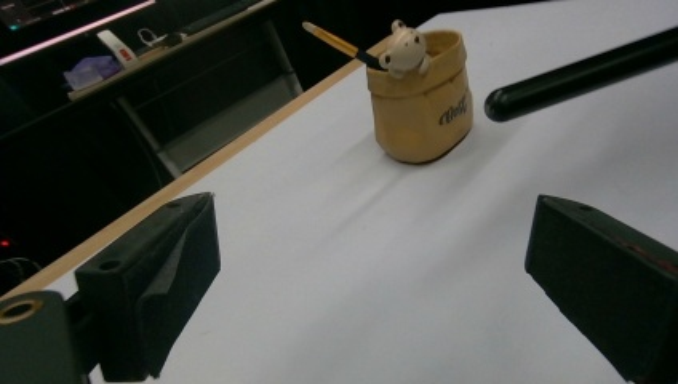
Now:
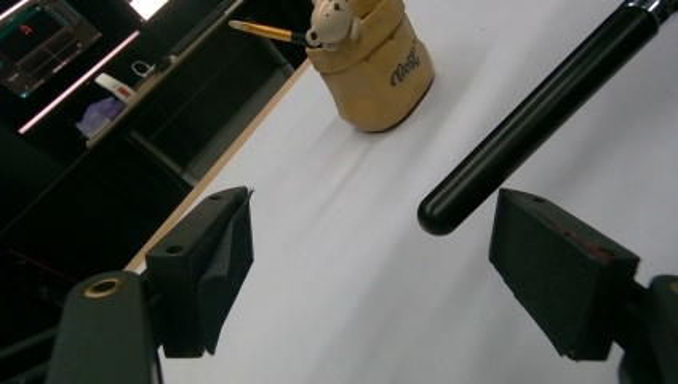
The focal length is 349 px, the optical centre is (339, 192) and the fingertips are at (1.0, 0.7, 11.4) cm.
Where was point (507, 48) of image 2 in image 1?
[546, 120]
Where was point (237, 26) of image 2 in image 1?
[310, 29]
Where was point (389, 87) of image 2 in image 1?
[436, 124]
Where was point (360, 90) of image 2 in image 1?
[409, 120]
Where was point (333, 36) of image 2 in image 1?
[404, 64]
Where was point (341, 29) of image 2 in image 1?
[413, 60]
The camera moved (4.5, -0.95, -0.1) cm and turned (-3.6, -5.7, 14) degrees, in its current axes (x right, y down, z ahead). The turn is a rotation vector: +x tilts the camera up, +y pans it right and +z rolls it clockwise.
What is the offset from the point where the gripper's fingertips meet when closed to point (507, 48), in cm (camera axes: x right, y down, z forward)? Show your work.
In image 1: (546, 120)
Lens distortion: small
Corrected for the turn = (546, 120) rotated by (3.6, 5.7, -14) degrees = (571, 34)
Disparity in x = 571 - 507 = 64 px
Pixels from centre = 571 - 339 = 232 px
Depth = (focal length · move right - pixels from centre · move ahead) / disparity = (349 · 4.5 - 232 · (-0.1)) / 64 = (1570.5 - (-23.2)) / 64 = 1593.7 / 64 = 24.9 cm
Right of the camera ≈ 12.1 cm
Down from the camera ≈ -10.4 cm
Offset = (right, down, depth) - fingertips = (12.1, -10.4, 24.9) - (1.0, 0.7, 11.4) = (11.1, -11.1, 13.5) cm
If I closed now, would that point be between the fingertips? no
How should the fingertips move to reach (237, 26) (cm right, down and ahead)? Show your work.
In image 1: (310, 29)
Lens distortion: small
Corrected for the turn = (310, 29) rotated by (3.6, 5.7, -14) degrees = (302, 11)
Disparity in x = 302 - 237 = 65 px
Pixels from centre = 302 - 339 = -37 px
Depth = (focal length · move right - pixels from centre · move ahead) / disparity = (349 · 4.5 - (-37) · (-0.1)) / 65 = (1570.5 - 3.7) / 65 = 1566.8 / 65 = 24.1 cm
Right of the camera ≈ -7.2 cm
Down from the camera ≈ -11.7 cm
Offset = (right, down, depth) - fingertips = (-7.2, -11.7, 24.1) - (1.0, 0.7, 11.4) = (-8.2, -12.4, 12.7) cm
If I closed now, would that point be between the fingertips? no
